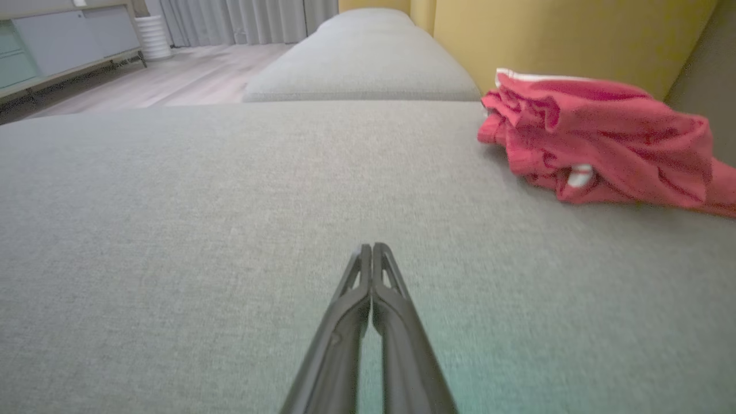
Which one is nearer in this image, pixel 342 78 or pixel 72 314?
pixel 72 314

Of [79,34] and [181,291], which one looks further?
[79,34]

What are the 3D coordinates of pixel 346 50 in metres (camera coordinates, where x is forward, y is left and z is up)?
(0.796, 0.063, 0.508)

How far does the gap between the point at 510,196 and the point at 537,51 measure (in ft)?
1.50

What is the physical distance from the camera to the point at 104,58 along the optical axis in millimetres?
2167

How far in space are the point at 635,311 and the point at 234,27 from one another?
435.9 centimetres

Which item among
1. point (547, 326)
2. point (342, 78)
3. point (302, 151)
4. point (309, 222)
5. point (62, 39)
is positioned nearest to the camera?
point (547, 326)

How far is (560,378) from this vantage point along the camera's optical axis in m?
0.14

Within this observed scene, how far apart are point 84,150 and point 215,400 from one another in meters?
0.33

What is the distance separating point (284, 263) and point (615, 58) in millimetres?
668

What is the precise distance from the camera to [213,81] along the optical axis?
6.794 feet

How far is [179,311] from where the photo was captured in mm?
159

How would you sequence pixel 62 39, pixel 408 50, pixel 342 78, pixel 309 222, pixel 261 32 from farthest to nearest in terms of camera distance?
pixel 261 32, pixel 62 39, pixel 408 50, pixel 342 78, pixel 309 222

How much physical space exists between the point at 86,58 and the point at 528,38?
9.804 ft

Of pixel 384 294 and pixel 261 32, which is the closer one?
pixel 384 294

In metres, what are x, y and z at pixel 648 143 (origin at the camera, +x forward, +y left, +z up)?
(0.186, -0.192, 0.059)

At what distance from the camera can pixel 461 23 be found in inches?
35.33

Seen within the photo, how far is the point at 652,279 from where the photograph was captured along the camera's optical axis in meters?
0.17

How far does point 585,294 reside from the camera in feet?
0.54

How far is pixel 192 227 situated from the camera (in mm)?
199

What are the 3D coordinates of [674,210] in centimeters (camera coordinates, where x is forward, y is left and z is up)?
(21.6, -24.5, 1.5)

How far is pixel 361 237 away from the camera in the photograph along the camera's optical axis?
192mm

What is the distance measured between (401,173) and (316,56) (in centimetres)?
68.5
